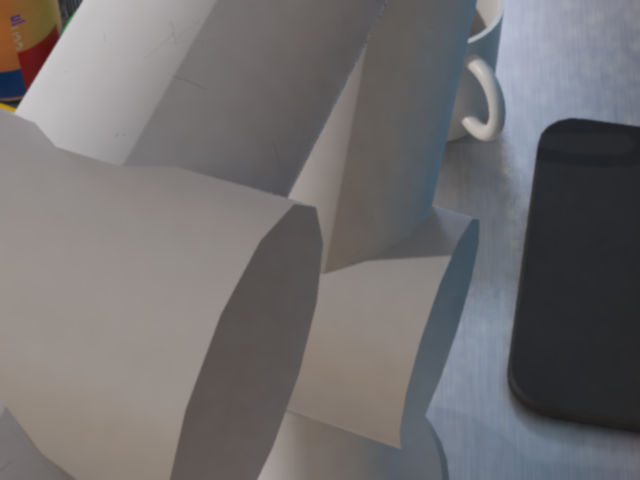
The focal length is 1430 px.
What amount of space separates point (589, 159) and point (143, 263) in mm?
607

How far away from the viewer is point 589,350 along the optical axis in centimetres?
81.4

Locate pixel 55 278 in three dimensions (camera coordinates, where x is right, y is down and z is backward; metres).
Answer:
(-0.061, 0.009, -0.332)

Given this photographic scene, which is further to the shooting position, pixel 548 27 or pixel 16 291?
pixel 548 27

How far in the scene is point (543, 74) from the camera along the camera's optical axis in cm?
95.6

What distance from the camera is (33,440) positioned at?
1.094ft

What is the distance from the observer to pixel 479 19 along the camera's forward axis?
922 mm

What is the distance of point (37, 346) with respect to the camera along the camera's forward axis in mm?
329

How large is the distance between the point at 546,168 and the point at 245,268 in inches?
23.12

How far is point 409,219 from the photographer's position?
56.0 centimetres

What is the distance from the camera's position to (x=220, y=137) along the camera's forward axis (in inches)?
14.59

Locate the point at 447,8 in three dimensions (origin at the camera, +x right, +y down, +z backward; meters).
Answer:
(0.046, -0.083, -0.516)

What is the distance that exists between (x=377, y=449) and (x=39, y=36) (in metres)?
0.394

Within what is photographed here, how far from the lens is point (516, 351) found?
814 mm

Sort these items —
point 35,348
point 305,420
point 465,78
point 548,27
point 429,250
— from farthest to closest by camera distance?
point 548,27 → point 465,78 → point 305,420 → point 429,250 → point 35,348

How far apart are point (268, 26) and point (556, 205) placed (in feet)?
1.707

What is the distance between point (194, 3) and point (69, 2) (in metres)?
0.629

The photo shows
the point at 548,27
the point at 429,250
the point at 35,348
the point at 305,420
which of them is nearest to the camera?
the point at 35,348

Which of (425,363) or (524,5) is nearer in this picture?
(425,363)

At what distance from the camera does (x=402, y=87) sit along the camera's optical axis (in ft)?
1.716

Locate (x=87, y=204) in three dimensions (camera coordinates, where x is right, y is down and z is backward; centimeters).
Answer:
(-5.6, -0.9, -34.3)

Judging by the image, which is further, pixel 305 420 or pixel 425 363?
pixel 305 420

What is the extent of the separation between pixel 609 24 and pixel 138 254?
0.710 meters
